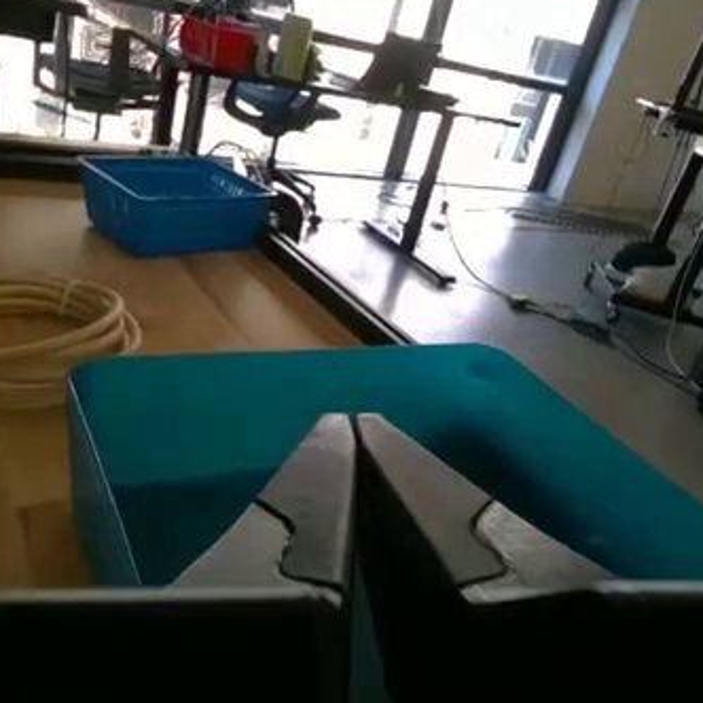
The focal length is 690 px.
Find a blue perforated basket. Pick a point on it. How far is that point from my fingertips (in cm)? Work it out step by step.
Where the fingertips would meet: pixel (359, 441), depth: about 10.9 cm
Blue perforated basket: pixel (176, 206), depth: about 57.8 cm
Forward = object depth - fingertip depth = 57.8 - 10.9 = 46.9 cm
Right of the fingertips: about -10.8 cm
Down from the fingertips: about -11.8 cm
Straight-line distance = sqrt(forward^2 + right^2 + down^2) = sqrt(46.9^2 + (-10.8)^2 + (-11.8)^2) = 49.6 cm
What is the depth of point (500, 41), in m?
4.30
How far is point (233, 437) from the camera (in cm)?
33.8
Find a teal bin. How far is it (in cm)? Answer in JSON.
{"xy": [189, 424], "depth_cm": 32.5}
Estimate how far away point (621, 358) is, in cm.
289.0
